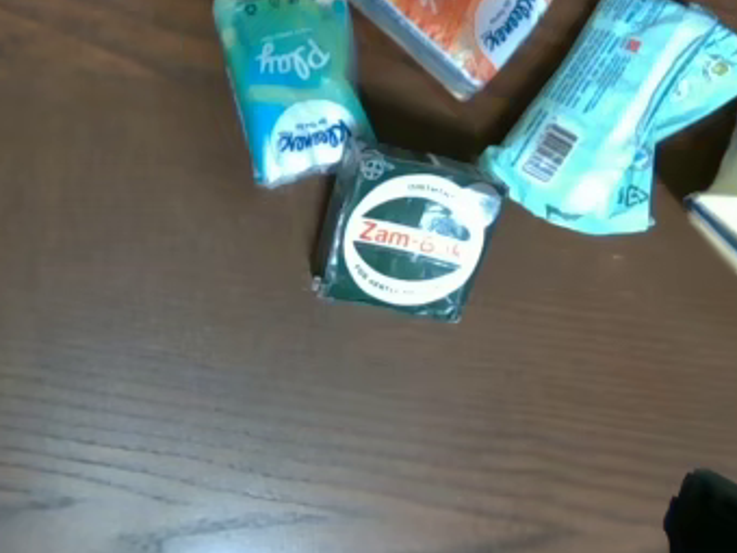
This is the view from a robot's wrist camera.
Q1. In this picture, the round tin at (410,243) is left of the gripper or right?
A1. My answer: right.

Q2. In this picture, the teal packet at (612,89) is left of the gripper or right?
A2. My answer: right.

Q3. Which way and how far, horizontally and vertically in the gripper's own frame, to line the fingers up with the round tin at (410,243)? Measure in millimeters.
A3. Shift 34 millimeters right and 43 millimeters down.

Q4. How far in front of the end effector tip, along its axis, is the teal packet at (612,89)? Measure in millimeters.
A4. 221 millimeters or so.

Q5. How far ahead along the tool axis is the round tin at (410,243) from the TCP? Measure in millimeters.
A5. Still 181 millimeters.

